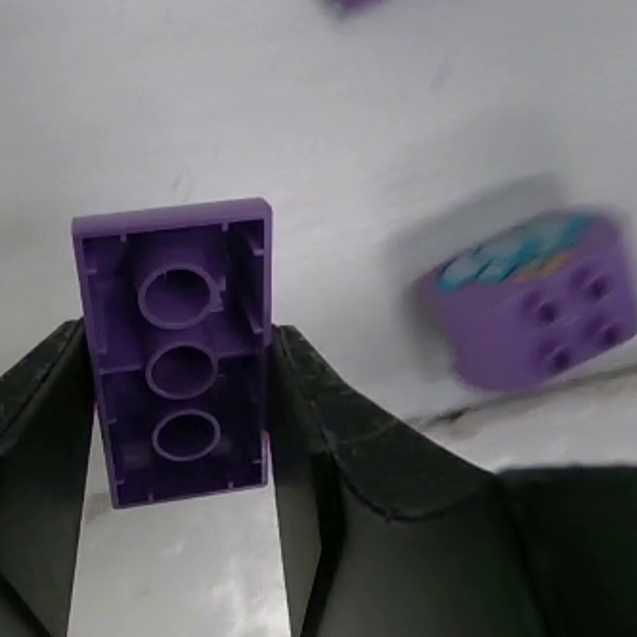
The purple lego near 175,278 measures 3.2 centimetres across.
